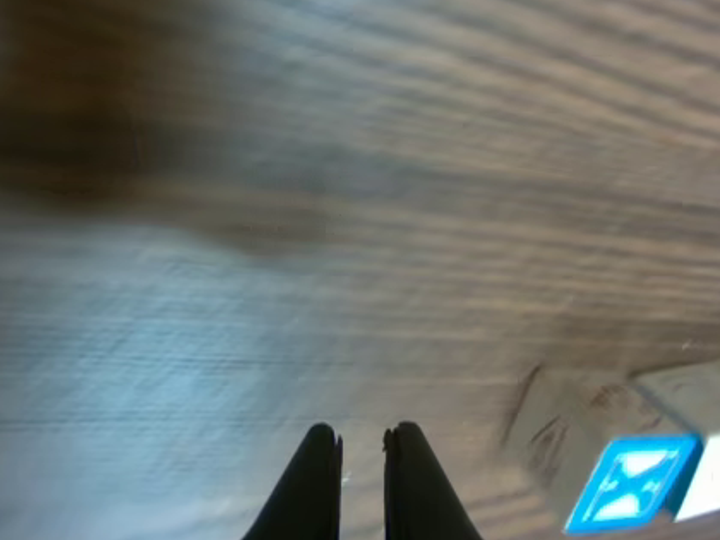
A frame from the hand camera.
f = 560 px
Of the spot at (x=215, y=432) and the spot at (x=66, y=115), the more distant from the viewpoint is the spot at (x=215, y=432).
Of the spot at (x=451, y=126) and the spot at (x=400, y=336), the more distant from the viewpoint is the spot at (x=400, y=336).
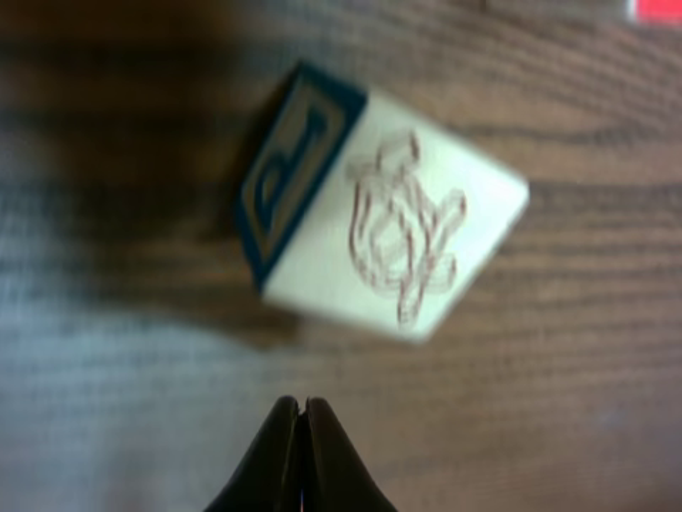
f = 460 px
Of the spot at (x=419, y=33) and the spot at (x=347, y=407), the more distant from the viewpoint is the spot at (x=347, y=407).
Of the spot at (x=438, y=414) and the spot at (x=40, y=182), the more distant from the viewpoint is the spot at (x=438, y=414).
